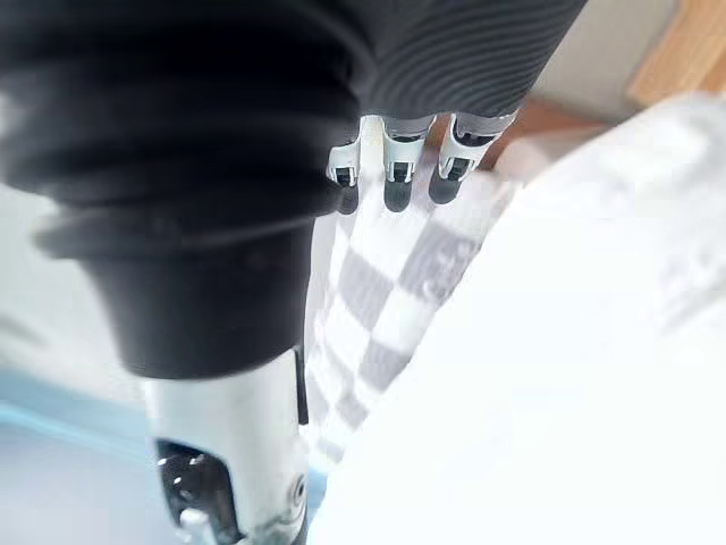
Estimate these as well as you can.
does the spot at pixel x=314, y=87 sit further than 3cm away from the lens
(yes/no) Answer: Yes
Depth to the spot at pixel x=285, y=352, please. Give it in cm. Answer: 6.4cm
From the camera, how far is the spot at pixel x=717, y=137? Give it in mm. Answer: 224mm
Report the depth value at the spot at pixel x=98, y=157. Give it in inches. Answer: 1.7in
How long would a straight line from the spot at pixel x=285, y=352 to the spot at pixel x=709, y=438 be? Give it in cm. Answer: 23.7cm
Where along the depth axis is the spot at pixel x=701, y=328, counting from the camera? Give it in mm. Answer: 196mm
